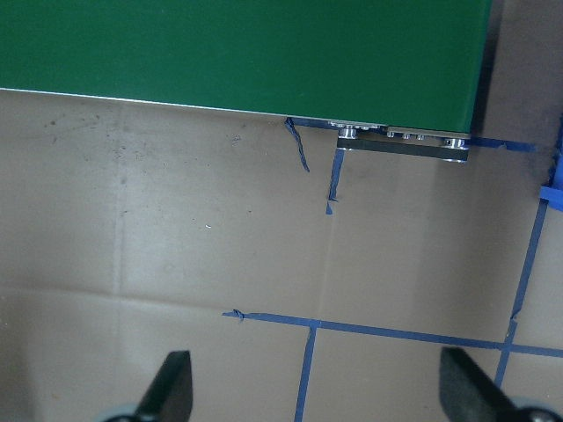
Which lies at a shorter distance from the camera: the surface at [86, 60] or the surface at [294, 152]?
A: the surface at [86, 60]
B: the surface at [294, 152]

A

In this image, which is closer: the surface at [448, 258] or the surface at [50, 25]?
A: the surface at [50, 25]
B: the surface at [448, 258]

A

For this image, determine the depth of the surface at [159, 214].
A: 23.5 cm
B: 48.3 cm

B

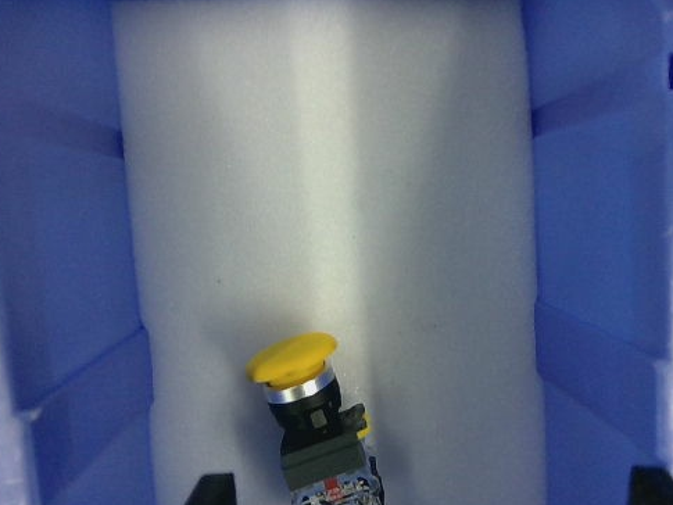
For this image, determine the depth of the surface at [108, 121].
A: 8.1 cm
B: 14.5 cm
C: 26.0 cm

C

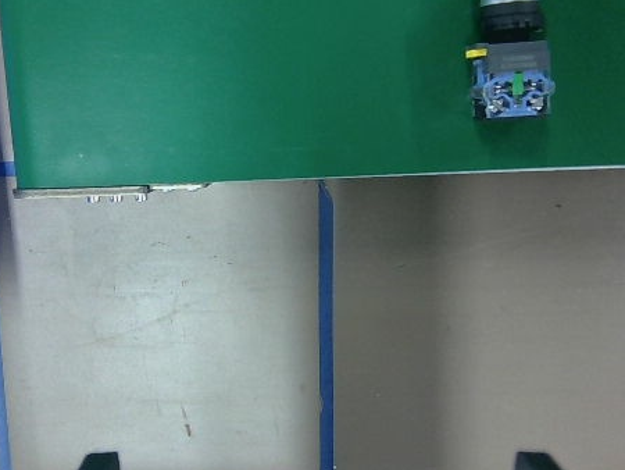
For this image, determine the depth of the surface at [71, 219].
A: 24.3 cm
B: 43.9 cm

B

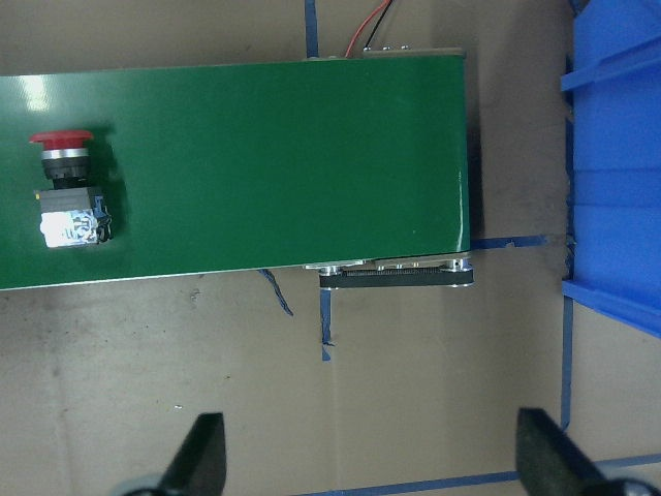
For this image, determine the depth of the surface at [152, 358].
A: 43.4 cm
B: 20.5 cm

A

